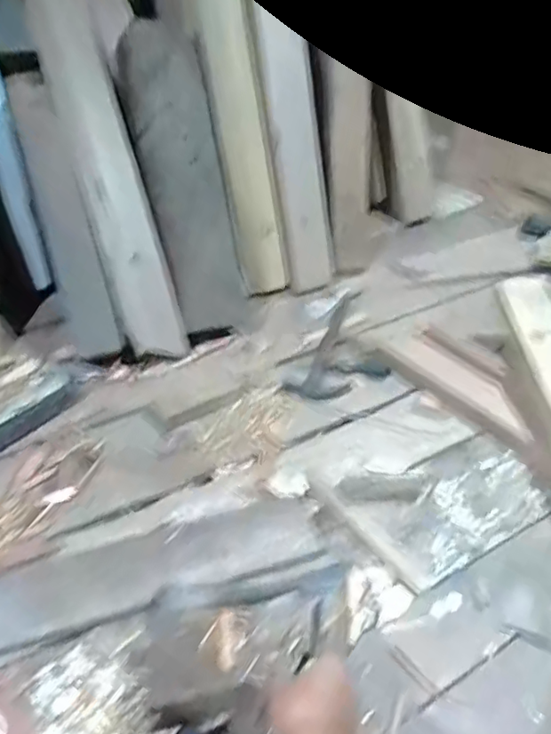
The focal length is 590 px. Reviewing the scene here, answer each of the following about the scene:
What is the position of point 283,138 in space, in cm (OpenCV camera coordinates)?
(1.5, -46.6, 119.9)

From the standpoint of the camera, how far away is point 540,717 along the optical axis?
0.680m

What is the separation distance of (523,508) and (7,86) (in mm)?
1086

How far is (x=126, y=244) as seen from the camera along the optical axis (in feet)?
3.383

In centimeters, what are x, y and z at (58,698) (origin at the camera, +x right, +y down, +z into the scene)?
(-24.7, 37.6, 67.0)

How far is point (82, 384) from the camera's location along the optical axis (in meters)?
1.030

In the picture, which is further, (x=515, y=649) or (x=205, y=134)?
(x=205, y=134)

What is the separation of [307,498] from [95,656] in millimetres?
349

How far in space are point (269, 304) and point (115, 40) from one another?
0.574 meters

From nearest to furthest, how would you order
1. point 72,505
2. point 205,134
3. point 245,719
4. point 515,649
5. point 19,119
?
point 245,719 → point 515,649 → point 72,505 → point 19,119 → point 205,134

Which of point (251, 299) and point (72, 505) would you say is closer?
point (72, 505)

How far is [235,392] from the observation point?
1040mm

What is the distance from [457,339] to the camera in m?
1.157

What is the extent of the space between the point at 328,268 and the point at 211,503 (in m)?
0.651

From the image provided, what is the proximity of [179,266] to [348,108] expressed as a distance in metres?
0.519

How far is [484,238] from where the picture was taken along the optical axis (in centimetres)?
151.1

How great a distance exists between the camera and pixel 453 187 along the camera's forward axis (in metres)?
1.662

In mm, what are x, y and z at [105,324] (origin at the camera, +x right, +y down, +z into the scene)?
(-313, -78, 1085)

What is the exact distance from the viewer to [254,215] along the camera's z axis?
47.26 inches

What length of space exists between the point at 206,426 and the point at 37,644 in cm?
40.6

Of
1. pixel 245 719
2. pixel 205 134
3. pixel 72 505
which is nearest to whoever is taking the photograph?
pixel 245 719

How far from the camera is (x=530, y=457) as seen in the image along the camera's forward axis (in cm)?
95.0

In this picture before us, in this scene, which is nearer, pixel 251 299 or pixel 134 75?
pixel 134 75
